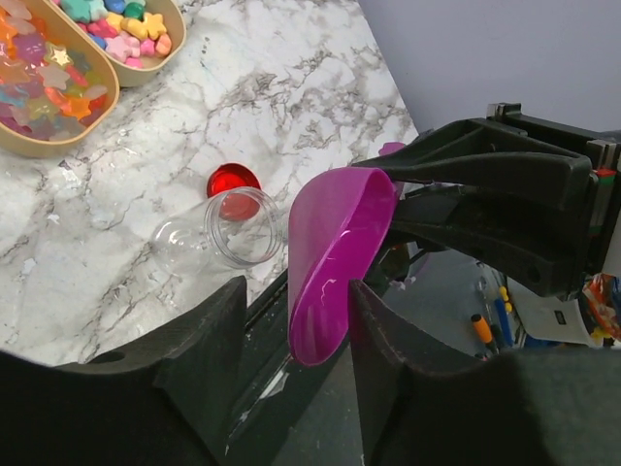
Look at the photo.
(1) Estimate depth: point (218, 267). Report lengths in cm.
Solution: Roughly 40.2 cm.
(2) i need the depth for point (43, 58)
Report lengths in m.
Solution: 0.295 m, roughly.
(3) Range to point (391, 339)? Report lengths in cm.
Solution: 8.5 cm.
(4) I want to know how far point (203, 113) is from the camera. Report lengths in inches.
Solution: About 16.5 in from the camera.
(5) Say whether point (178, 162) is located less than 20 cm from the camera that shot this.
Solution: No.
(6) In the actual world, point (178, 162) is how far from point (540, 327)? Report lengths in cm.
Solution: 91.7 cm
